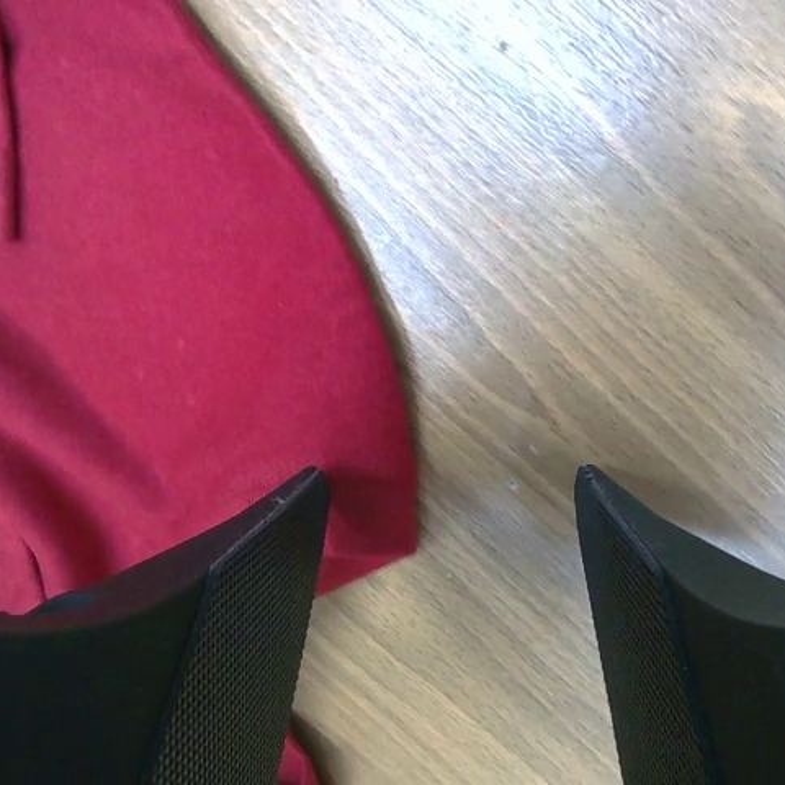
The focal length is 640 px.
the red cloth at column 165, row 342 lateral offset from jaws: Left 7.8 centimetres
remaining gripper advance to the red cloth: 4.4 centimetres
